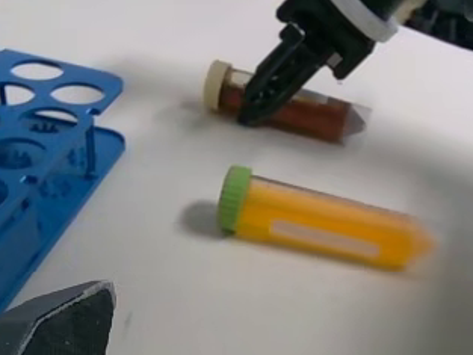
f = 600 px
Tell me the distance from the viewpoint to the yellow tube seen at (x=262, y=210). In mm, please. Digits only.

297

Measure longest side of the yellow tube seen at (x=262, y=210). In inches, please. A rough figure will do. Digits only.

4

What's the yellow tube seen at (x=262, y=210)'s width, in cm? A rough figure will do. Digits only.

3

